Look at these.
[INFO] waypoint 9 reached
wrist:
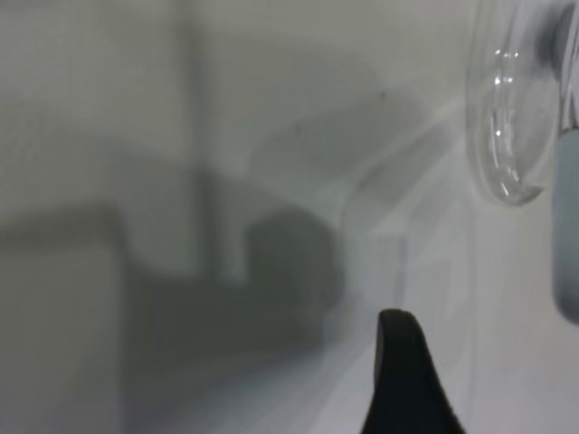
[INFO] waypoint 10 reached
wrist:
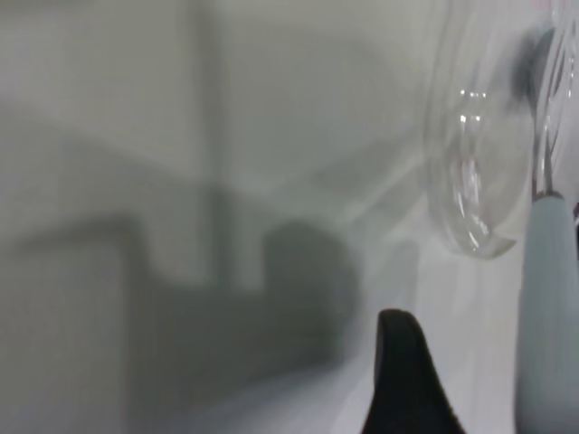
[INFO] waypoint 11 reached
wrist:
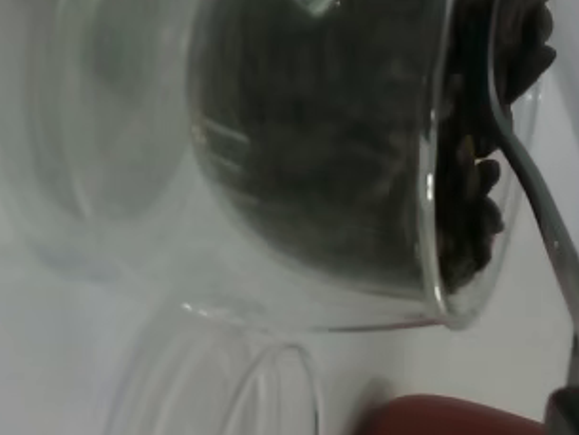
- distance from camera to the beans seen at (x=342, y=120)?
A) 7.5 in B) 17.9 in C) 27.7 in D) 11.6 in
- A
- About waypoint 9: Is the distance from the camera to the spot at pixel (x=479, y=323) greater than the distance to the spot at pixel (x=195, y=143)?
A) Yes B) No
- A
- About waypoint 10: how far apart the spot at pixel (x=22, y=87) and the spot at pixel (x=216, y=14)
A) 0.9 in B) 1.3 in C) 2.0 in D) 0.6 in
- B
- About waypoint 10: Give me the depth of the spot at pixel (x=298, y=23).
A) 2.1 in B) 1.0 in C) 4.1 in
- C
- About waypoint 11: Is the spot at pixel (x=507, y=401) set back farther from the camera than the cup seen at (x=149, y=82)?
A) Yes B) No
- A
